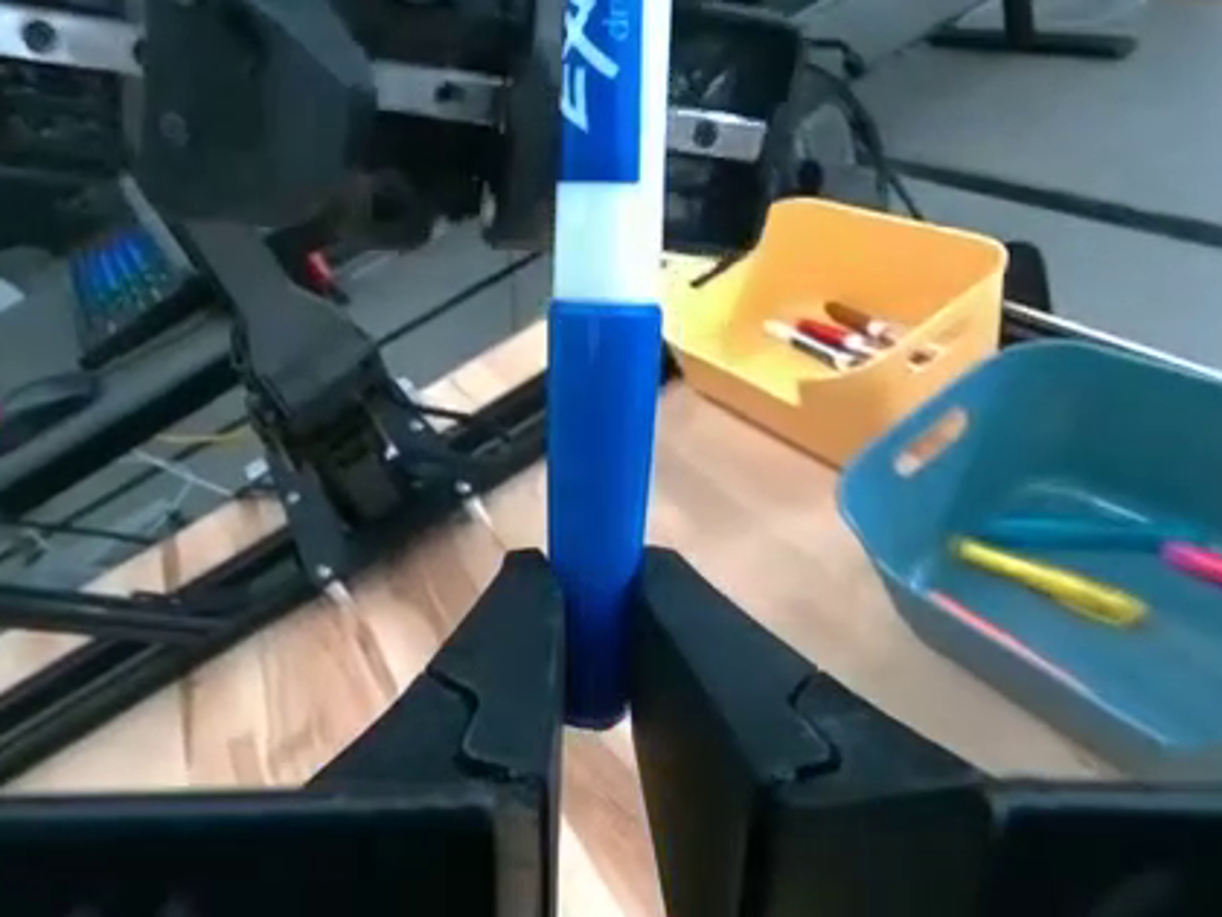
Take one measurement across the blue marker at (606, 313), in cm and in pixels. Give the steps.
True span ≈ 1.1 cm
Edges: (551, 312), (658, 315)
Span in the image = √((658 - 551)² + (315 - 312)²) = 107 px
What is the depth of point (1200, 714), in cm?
35.8
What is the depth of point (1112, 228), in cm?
217.2
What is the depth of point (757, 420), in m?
0.59
